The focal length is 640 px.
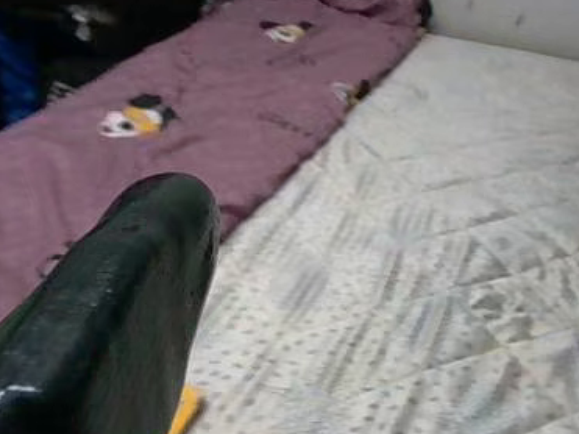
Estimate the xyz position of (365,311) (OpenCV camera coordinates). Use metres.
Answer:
(0.080, 0.098, 0.662)

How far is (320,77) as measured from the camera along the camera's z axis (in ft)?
3.606

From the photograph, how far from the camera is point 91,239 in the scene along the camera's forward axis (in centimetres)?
8.1

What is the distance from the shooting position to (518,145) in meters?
0.979

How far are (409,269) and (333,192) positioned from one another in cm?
17.6

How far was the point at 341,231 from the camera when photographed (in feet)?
2.545

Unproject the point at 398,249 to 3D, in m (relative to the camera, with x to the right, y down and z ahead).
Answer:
(0.130, 0.038, 0.751)

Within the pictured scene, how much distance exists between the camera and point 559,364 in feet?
1.976

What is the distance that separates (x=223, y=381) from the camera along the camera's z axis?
58.9cm

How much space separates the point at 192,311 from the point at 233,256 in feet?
2.100

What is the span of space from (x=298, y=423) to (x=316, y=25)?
0.960m

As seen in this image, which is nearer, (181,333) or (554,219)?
(181,333)

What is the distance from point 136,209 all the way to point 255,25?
1.283 m

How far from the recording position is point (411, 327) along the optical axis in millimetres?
645

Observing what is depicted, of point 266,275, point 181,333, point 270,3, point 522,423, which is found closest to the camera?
point 181,333

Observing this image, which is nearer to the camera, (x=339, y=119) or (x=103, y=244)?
(x=103, y=244)

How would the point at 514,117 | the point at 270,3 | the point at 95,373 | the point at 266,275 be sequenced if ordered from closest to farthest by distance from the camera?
the point at 95,373 < the point at 266,275 < the point at 514,117 < the point at 270,3

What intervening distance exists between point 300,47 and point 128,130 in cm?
41.8

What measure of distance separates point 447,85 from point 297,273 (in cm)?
62.5

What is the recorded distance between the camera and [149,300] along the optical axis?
0.077 meters

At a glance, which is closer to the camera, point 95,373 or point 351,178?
point 95,373

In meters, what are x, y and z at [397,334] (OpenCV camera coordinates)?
(0.108, 0.118, 0.637)

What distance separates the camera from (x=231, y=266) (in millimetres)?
720
